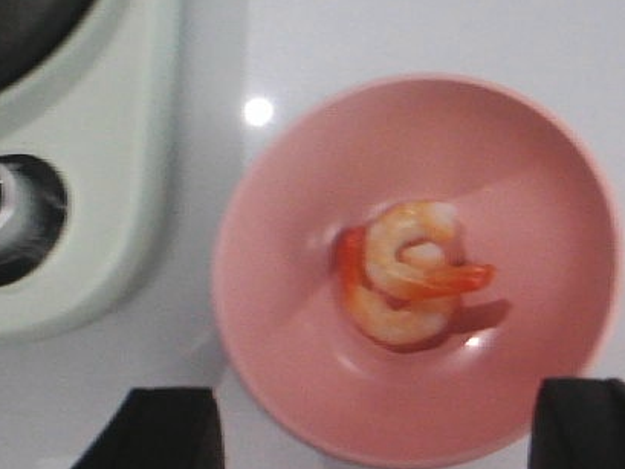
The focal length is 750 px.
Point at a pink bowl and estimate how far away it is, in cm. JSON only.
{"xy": [286, 269], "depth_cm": 27.9}
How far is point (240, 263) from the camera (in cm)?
26.2
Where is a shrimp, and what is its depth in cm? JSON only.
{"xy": [407, 272], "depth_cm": 28.4}
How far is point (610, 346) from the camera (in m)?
0.287
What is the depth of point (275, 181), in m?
0.272
